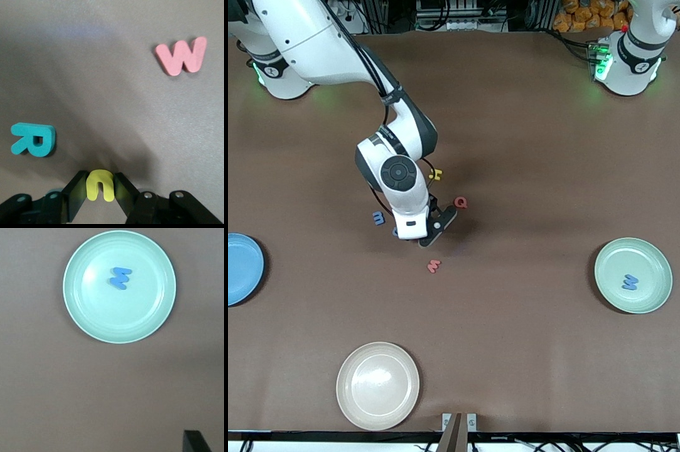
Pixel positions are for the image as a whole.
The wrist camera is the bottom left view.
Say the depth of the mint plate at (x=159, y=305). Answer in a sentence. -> The distance between the lens and the mint plate at (x=159, y=305) is 602 millimeters.
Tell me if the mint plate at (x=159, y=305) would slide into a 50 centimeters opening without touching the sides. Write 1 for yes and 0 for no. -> 1
